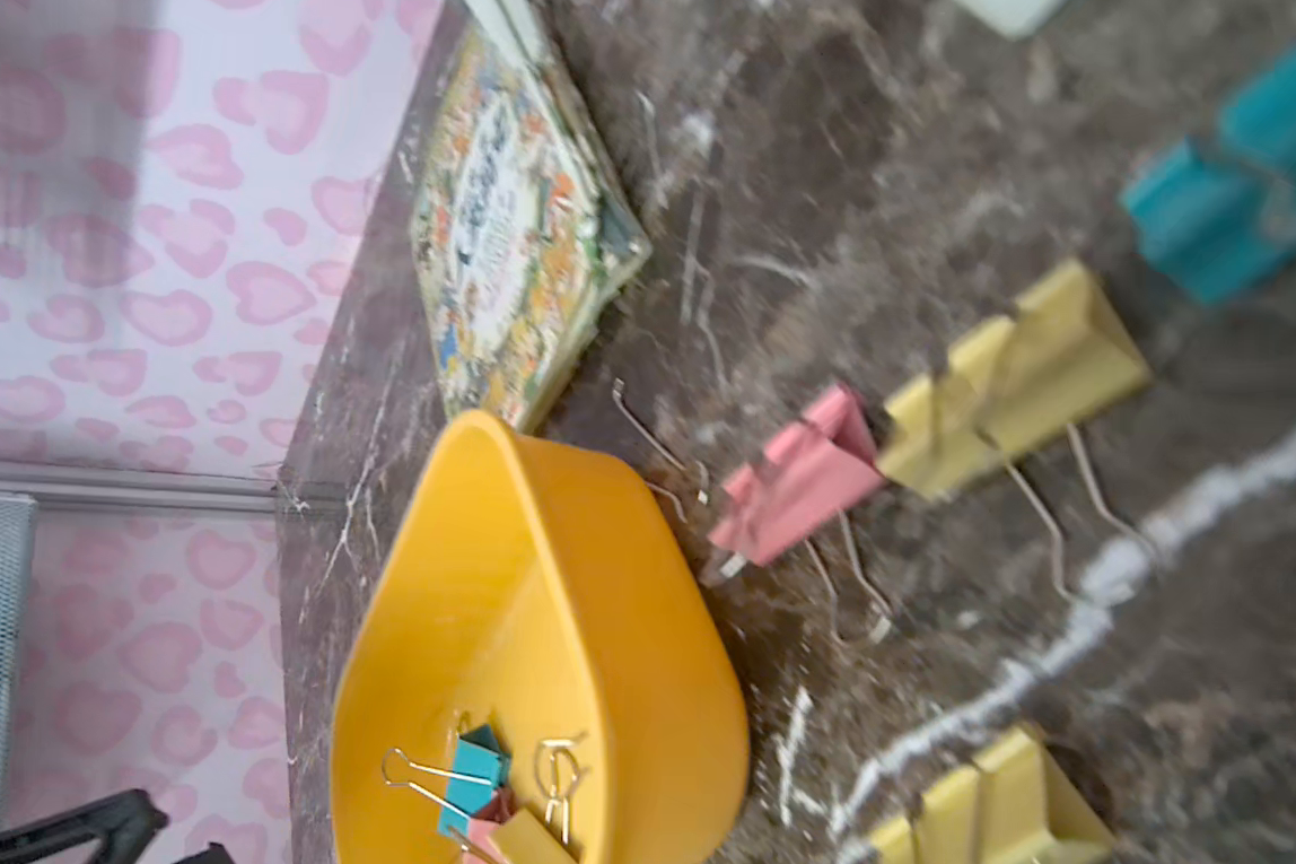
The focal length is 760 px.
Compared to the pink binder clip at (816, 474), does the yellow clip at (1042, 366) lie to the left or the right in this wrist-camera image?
right

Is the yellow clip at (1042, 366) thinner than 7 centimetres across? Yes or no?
Yes

